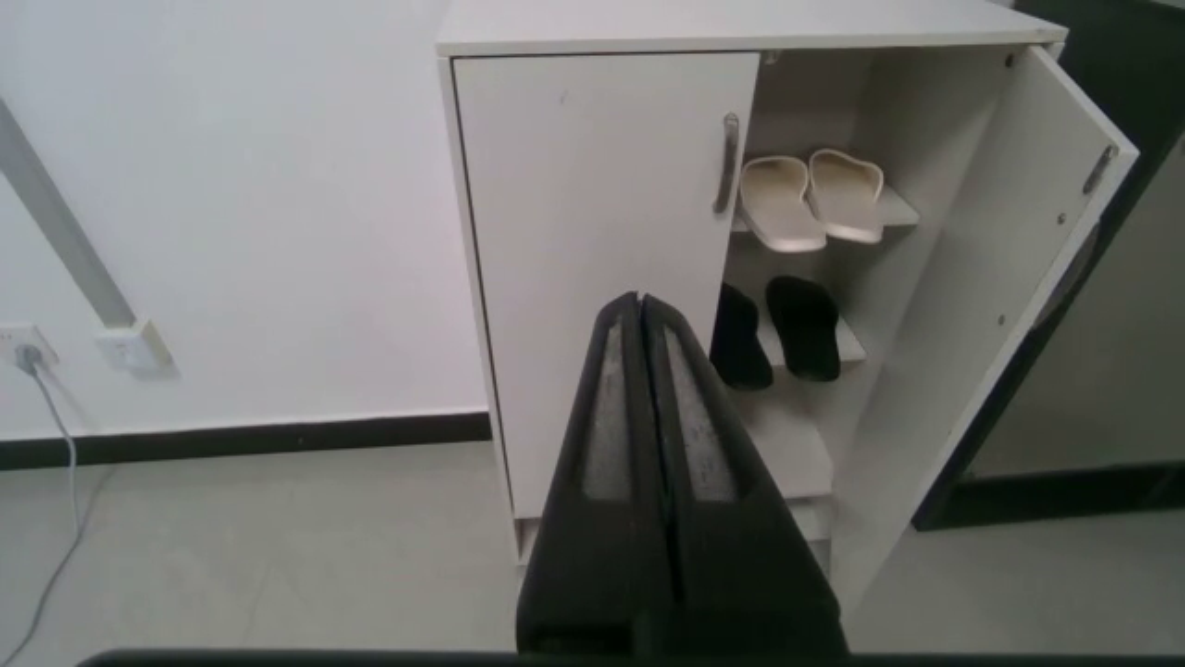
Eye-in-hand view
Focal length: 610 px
The physical width of the black slipper at <804, 312> comes out to 0.074 metres.
From where the picture was taken, the black slipper at <804, 312> is about 0.815 metres away.
